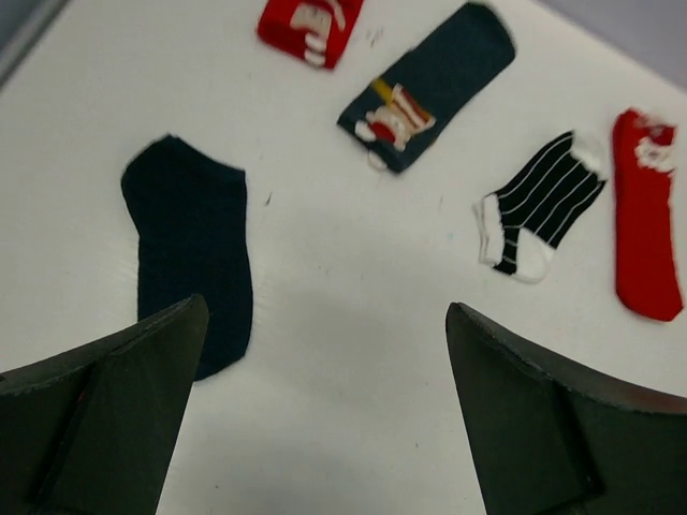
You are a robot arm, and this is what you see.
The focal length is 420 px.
### With pixel x growing to the right, is the gripper's x-coordinate larger or smaller than the red sock at (647,287)'s in the camera image?
a: larger b: smaller
b

### Suppose a robot must pull the striped sock at (526,219), not push it, so it lines up with the image centre. Which side of the striped sock at (526,219) should the gripper hold, right or left?
a: left b: right
a

### If you nudge a selection box from the red sock at (647,287) to the striped sock at (526,219) on this image using arrow keys, do you press left or right?
a: right b: left
b

